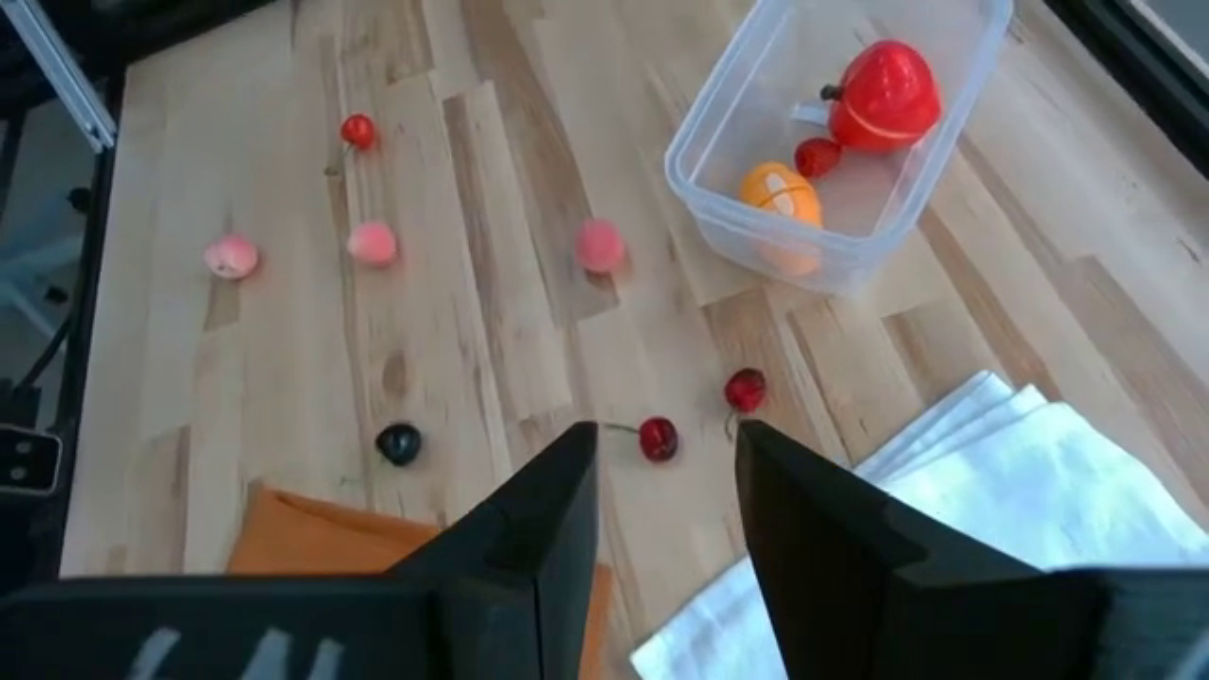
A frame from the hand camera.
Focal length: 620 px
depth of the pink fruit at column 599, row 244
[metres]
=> The pink fruit at column 599, row 244 sits 0.373 metres from the camera.
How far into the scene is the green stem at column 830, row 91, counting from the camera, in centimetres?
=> The green stem at column 830, row 91 sits 34.7 centimetres from the camera.
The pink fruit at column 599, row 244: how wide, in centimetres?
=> To grasp the pink fruit at column 599, row 244, the gripper must open about 2.9 centimetres.
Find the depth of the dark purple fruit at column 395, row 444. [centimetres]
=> Looking through the camera, the dark purple fruit at column 395, row 444 is about 35.5 centimetres away.
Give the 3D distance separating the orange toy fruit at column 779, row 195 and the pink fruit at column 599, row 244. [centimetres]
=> The pink fruit at column 599, row 244 lies at a distance from the orange toy fruit at column 779, row 195 of about 10.8 centimetres.
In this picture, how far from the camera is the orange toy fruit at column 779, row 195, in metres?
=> In camera coordinates, the orange toy fruit at column 779, row 195 has a depth of 0.338 metres.
